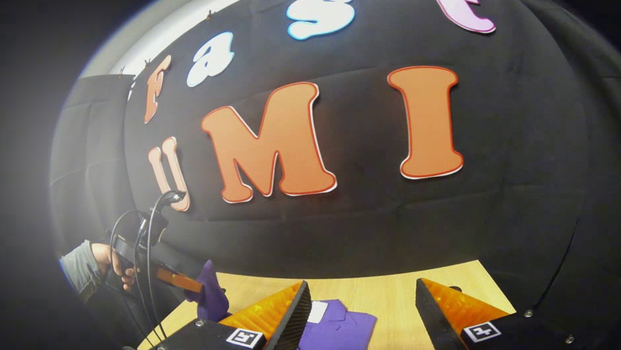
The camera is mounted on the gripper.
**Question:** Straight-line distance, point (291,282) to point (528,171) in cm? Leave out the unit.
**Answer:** 88

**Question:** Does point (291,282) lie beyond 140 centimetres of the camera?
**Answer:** no

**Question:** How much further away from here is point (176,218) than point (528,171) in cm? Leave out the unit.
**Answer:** 40

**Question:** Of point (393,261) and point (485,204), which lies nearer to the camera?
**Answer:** point (485,204)

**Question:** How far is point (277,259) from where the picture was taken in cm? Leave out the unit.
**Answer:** 67

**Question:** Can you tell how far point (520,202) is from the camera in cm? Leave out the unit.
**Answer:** 37

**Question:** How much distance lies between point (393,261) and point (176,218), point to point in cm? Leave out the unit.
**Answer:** 85

